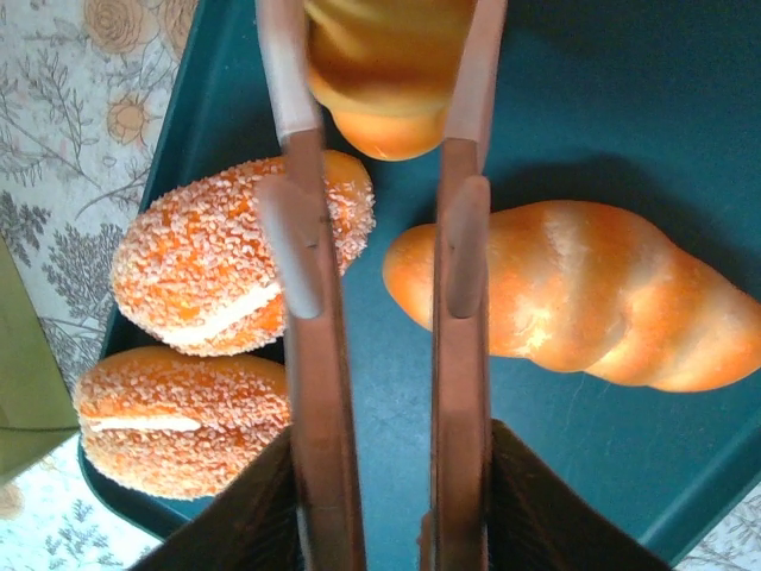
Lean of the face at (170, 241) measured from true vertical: 81°
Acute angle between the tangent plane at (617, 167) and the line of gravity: 87°
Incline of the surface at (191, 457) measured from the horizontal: 14°
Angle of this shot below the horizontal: 71°
